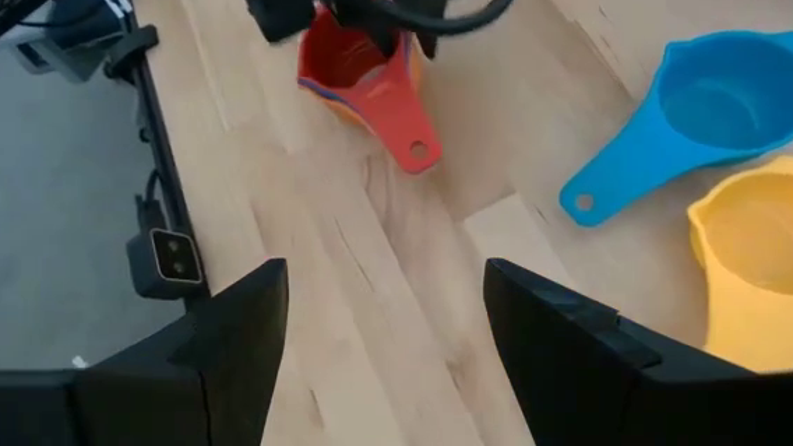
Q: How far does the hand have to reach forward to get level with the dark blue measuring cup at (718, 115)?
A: 17.0 cm in the pointing direction.
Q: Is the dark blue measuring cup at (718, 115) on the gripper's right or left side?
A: I'm going with right.
